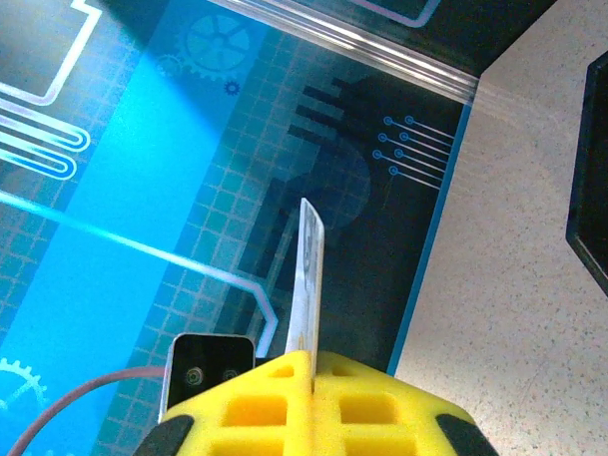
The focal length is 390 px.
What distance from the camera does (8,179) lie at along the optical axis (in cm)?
65.2

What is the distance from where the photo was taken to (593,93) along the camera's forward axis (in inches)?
10.44

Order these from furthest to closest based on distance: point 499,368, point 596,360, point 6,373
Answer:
1. point 6,373
2. point 499,368
3. point 596,360

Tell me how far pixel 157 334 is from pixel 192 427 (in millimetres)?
631

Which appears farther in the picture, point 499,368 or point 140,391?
point 140,391

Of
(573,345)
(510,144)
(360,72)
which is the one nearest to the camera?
(573,345)

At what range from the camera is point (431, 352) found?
1.708ft

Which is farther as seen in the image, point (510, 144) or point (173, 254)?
point (173, 254)

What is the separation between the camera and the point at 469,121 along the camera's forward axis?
2.278 ft

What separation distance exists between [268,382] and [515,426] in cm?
34.5

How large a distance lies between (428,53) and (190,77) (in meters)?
0.451

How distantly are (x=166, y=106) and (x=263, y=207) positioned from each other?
254mm

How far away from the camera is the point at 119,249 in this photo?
0.650 m

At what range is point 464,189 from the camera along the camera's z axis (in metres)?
0.613

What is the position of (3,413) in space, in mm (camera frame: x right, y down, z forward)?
(-454, 281, 589)

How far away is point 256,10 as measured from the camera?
750 mm

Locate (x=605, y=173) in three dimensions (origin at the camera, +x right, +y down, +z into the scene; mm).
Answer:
(194, -35, 246)

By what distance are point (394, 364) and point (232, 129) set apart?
50.3 cm

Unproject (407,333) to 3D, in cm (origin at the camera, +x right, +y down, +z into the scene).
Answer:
(16.5, 16.8, 61.9)

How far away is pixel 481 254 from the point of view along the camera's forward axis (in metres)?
0.488

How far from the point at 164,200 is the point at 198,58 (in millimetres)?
278

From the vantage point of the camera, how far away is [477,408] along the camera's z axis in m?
0.386

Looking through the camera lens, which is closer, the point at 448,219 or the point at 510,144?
the point at 510,144
